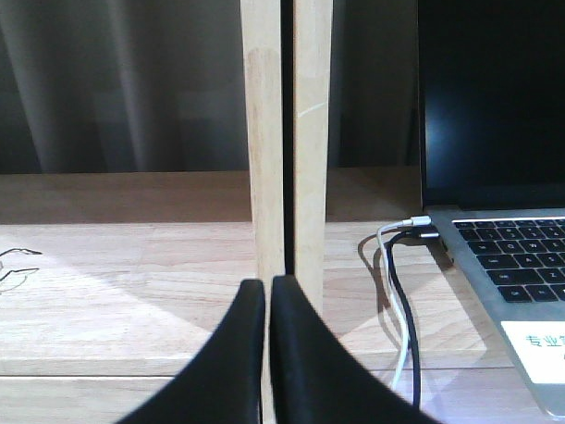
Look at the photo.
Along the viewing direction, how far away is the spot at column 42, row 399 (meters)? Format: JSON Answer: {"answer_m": 0.333}
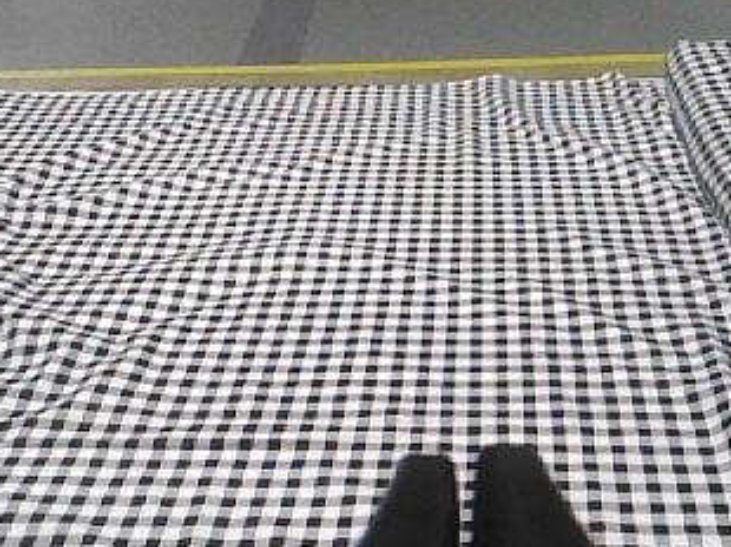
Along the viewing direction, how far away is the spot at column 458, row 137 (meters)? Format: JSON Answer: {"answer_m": 1.363}
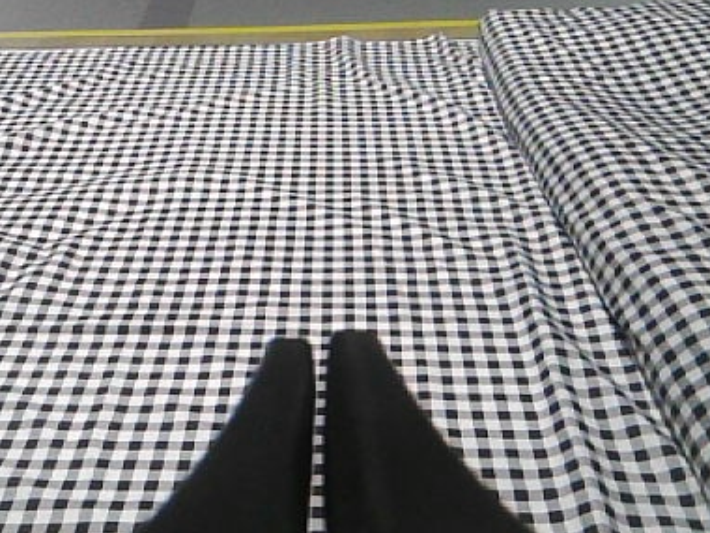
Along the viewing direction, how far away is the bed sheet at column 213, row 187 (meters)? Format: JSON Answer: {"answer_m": 1.096}
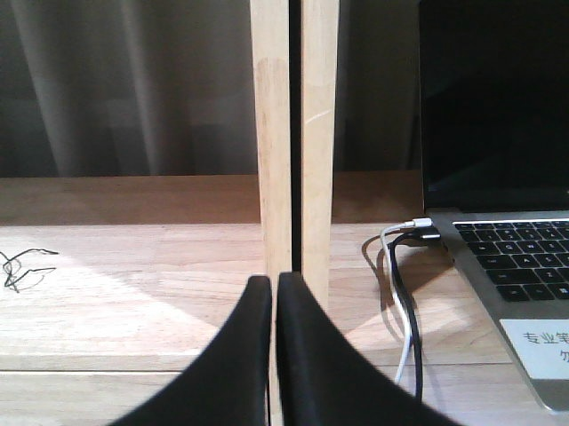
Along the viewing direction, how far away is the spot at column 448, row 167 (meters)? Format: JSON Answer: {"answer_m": 0.452}
